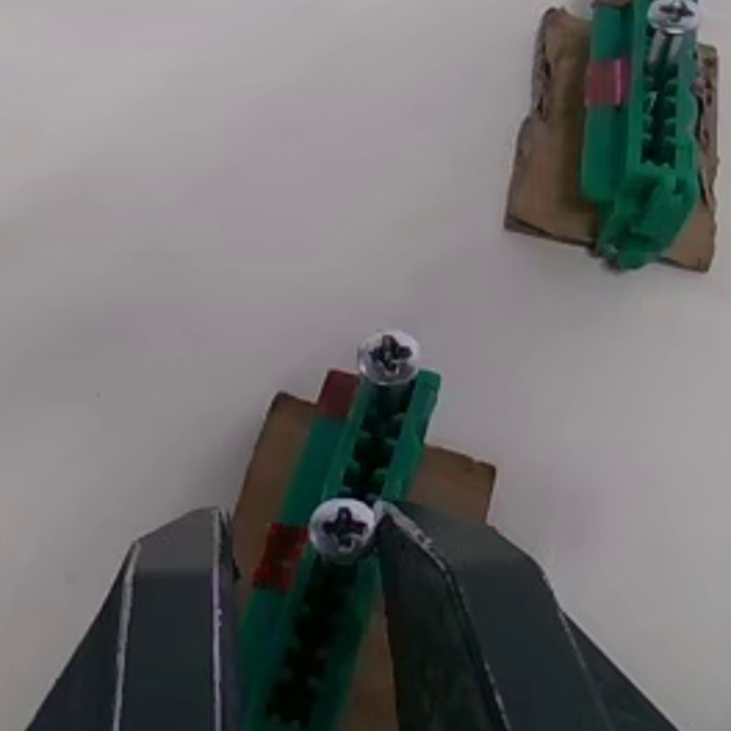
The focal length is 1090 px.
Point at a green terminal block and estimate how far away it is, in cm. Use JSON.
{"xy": [638, 173], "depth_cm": 13.2}
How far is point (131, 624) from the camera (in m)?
0.08
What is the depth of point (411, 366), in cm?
11.9
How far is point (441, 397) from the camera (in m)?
0.13
